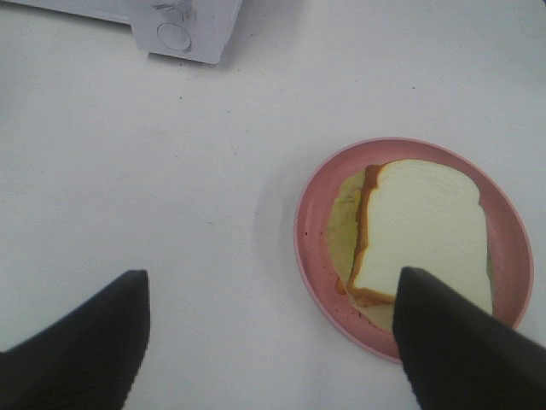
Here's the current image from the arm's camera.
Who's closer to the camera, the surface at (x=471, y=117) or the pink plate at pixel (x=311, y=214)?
The closer one is the pink plate at pixel (x=311, y=214).
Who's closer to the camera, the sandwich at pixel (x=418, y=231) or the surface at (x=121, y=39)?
The closer one is the sandwich at pixel (x=418, y=231).
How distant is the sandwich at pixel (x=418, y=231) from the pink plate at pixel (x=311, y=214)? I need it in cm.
approx 9.7 cm
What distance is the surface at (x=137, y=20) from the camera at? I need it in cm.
Somewhere near 43.6 cm.
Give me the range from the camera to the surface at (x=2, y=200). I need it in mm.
Maybe 404 mm.
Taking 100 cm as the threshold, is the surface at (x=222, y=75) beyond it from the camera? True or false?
false
